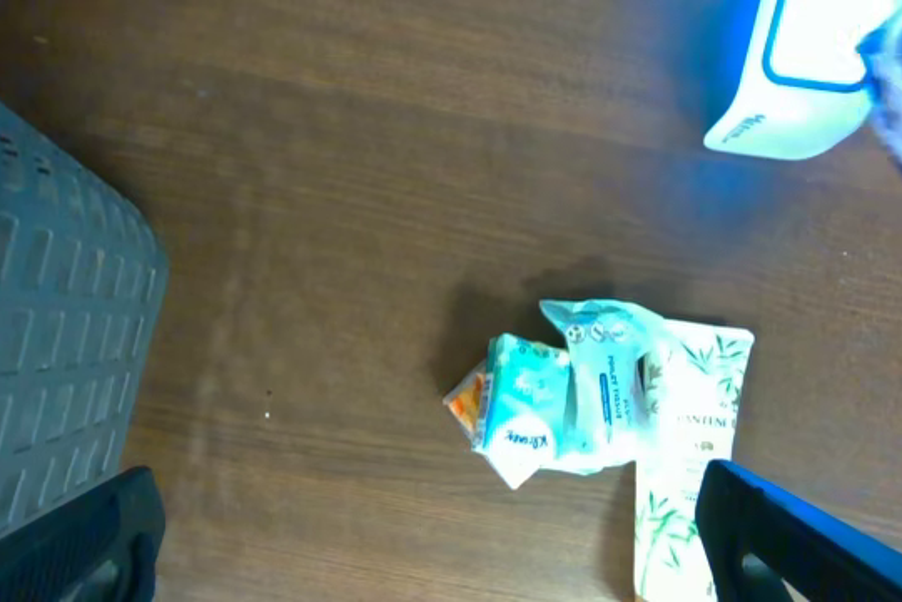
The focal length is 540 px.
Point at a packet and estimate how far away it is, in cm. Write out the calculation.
Position in the image: (608, 328)
Endpoints: (601, 301), (601, 469)
Apparent size = 469 - 301 = 168 px
Physical size ~ 10.9 cm
Distance = focal length * physical size / apparent size = 540 * 10.9 / 168 = 35.0 cm
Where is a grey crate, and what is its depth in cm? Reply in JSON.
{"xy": [34, 265], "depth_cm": 22.9}
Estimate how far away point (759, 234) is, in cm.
40.2
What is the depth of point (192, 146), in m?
0.398
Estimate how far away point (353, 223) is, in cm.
39.6
